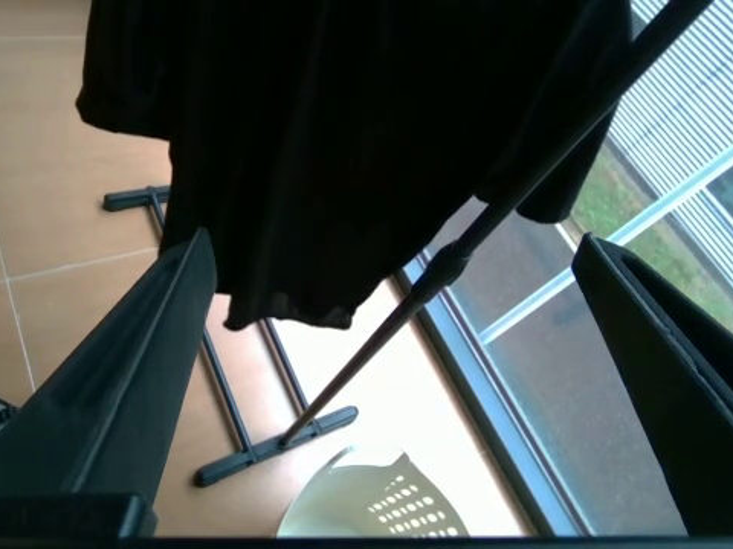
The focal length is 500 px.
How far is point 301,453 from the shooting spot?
3.617 ft

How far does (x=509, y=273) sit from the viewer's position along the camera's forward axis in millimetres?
1316

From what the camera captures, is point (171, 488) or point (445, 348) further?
point (445, 348)

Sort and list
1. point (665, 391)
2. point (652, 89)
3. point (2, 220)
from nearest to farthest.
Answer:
point (665, 391)
point (652, 89)
point (2, 220)

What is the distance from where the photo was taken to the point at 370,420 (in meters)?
1.19

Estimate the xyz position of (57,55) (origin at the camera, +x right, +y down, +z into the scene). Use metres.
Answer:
(-0.892, -0.631, 1.384)

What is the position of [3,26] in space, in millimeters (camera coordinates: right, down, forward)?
(-1035, -708, 1366)

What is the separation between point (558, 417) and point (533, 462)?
0.15 metres

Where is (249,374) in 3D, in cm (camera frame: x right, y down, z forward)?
(-27.5, 23.4, 114.4)

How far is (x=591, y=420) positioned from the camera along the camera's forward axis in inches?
49.54

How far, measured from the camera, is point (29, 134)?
1.23 metres

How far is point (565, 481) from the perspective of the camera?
127.4 cm

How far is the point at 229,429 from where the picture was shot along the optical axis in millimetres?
1072

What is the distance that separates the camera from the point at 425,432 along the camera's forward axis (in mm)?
1224

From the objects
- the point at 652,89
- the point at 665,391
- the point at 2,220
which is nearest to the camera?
the point at 665,391

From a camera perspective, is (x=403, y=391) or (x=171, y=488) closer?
(x=171, y=488)

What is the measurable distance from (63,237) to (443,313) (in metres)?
0.98

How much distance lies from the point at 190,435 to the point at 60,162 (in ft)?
2.54

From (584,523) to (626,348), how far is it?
1.30m

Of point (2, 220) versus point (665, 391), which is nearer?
point (665, 391)

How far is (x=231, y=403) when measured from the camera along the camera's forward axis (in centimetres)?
109.3

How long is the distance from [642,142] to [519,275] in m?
0.46

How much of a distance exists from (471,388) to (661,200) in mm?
631
